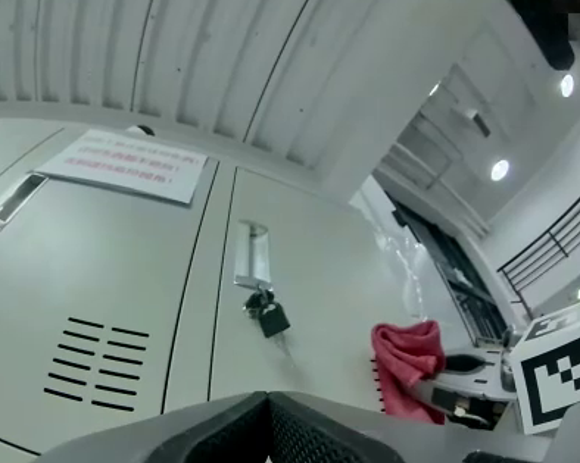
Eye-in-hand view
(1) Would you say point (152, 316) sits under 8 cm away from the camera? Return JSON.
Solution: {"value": false}
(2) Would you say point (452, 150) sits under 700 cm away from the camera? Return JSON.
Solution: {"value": true}
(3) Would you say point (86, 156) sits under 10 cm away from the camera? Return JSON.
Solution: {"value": false}
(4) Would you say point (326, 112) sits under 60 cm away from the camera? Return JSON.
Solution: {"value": false}
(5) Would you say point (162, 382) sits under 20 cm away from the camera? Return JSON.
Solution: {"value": true}
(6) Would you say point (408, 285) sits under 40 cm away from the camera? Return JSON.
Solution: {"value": false}
